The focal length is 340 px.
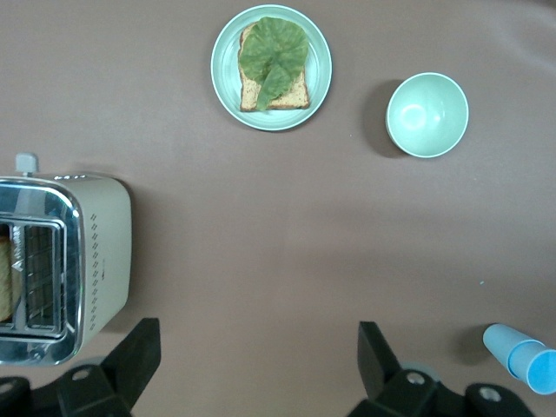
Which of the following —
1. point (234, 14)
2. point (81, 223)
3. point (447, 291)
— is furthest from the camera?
point (447, 291)

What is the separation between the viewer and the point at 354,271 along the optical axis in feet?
2.063

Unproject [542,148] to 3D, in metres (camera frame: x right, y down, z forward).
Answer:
(0.478, -0.117, 0.610)

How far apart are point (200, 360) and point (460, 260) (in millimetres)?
531

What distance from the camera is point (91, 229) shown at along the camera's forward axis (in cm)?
44.8

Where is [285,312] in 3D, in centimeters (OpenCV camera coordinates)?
(0.9, 18.9, 63.5)

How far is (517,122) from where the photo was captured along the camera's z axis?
0.601 meters

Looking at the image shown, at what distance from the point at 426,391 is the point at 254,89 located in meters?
0.527

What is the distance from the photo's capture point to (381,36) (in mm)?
572

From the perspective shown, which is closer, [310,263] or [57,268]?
[57,268]

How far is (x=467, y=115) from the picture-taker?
1.770 feet

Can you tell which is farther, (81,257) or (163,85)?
(163,85)

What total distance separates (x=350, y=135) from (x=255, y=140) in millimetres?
167

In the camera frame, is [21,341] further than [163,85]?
No

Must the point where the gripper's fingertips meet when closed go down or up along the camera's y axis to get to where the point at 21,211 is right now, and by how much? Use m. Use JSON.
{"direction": "up", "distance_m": 0.063}

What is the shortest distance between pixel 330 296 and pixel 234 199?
25.5 cm

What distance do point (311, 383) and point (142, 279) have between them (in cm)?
38.2

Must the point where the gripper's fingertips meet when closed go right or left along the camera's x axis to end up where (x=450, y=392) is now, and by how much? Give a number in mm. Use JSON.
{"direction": "right", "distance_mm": 65}

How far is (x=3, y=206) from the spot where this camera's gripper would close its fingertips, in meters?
0.422

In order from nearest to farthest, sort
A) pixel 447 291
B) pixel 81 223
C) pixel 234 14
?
pixel 81 223, pixel 234 14, pixel 447 291

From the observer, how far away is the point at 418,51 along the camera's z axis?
57.8cm

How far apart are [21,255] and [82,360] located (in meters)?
0.305

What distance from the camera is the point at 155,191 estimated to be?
594mm

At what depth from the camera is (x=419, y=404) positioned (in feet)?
0.302

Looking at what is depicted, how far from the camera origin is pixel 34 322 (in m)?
0.449

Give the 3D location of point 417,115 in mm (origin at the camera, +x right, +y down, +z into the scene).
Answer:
(238, -168, 584)

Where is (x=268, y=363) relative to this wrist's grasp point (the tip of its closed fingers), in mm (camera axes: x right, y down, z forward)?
(-13, 230, 483)
